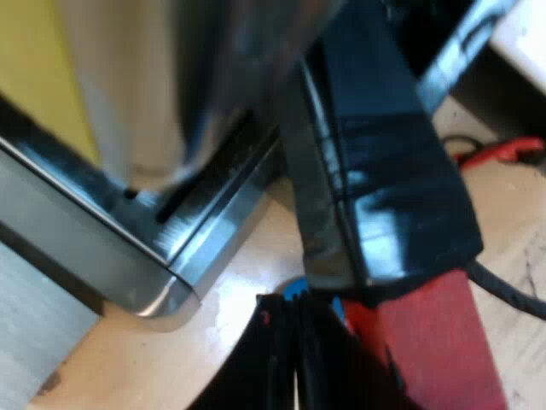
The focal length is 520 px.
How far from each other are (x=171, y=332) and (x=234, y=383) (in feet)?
0.615

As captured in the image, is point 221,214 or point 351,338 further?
point 221,214

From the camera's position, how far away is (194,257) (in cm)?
21.7

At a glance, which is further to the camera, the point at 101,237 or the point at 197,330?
the point at 197,330

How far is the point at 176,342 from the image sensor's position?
259 mm

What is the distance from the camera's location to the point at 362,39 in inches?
4.24

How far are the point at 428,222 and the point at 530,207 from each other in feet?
0.882

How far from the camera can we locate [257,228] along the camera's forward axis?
0.922ft

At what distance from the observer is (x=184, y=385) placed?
256 millimetres

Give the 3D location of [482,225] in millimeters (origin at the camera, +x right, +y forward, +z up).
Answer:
(127, 328, -4)

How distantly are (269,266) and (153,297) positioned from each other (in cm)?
8.5

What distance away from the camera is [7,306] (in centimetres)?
19.4

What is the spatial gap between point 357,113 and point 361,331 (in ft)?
0.172

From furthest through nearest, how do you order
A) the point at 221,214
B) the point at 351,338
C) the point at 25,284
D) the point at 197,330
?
the point at 197,330, the point at 221,214, the point at 25,284, the point at 351,338

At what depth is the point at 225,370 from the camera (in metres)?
0.084

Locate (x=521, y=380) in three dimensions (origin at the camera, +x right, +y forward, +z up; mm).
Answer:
(147, 316, -99)

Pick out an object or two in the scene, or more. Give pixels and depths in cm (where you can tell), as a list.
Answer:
- light wood table (128,367): 25.0 cm
- dark red-ended handle (388,205)
- steel espresso machine (171,248): 21.1 cm

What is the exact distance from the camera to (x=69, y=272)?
0.683ft
